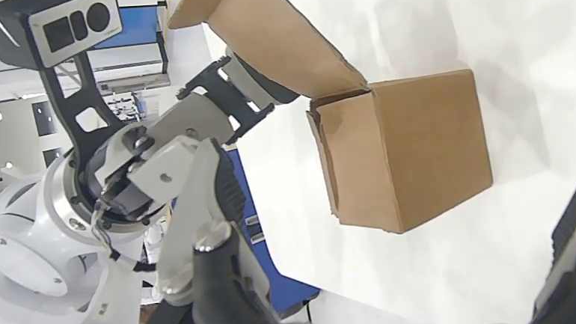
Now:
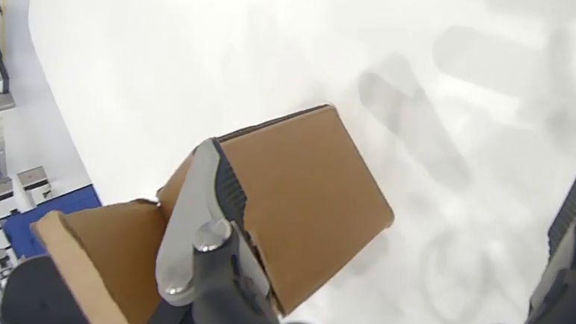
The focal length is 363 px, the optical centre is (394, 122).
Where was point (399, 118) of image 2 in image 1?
[526, 82]
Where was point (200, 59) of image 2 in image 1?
[343, 33]
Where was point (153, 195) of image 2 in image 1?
[284, 155]
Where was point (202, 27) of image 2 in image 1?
[348, 4]
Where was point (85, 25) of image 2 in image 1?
hidden
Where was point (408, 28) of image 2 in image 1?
out of view
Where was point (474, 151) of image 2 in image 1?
out of view
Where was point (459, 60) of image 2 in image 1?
out of view
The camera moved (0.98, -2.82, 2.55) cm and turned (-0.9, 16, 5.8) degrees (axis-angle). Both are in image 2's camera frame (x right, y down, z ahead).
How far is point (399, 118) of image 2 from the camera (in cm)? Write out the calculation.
Same point in image 1: (526, 82)
Lens distortion: small
Without the rotation = (526, 82) rotated by (0.9, -16, -5.8) degrees = (415, 71)
Disparity in y = 71 - 118 = -47 px
Pixels from centre = 71 - 122 = -51 px
Depth = (focal length × move down - pixels from centre × move ahead) / disparity = (363 × (-2.82) - (-51) × 2.55) / (-47) = (-1023.66 - (-130.05)) / (-47) = -893.61 / (-47) = 19.0 cm
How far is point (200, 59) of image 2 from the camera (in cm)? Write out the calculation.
Same point in image 1: (343, 33)
Lens distortion: too large to triangulate
Depth by eye ≈ 28.4 cm
